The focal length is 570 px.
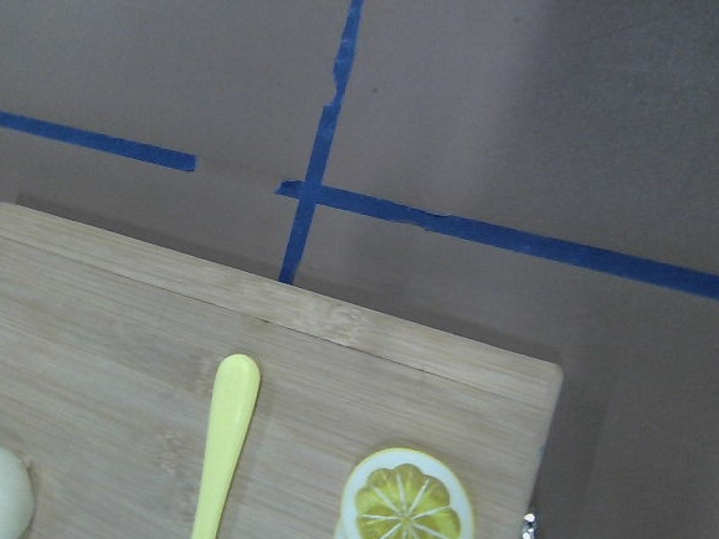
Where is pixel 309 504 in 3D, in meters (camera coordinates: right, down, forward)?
(-0.022, 0.107, 0.260)

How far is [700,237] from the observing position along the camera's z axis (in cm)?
23.2

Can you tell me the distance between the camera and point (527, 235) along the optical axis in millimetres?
255

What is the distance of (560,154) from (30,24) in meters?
0.333

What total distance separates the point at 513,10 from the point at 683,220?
0.398ft

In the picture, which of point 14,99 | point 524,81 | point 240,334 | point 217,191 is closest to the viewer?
point 524,81

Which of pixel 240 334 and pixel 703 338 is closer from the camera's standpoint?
pixel 703 338

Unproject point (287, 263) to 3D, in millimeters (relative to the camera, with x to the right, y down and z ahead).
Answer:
(-37, -3, 294)

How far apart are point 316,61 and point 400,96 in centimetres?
5.1

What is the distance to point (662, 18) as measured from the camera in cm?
24.2

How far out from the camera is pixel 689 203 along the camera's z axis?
0.234 metres

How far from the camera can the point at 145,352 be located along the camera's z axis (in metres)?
0.306

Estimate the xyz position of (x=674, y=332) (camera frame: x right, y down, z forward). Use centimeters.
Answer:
(13.0, 2.6, 23.3)

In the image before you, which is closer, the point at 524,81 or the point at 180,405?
the point at 524,81

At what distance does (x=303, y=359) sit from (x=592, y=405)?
12.9 centimetres

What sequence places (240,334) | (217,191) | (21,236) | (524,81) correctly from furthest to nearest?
(21,236) → (217,191) → (240,334) → (524,81)

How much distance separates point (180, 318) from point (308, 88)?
13.6 cm

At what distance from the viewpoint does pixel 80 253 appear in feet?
1.068

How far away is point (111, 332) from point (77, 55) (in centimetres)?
17.1

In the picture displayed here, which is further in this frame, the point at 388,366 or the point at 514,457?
the point at 388,366

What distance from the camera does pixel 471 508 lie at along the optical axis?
0.768 feet

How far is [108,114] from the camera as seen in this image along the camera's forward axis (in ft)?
1.118

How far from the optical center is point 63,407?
32.1 cm
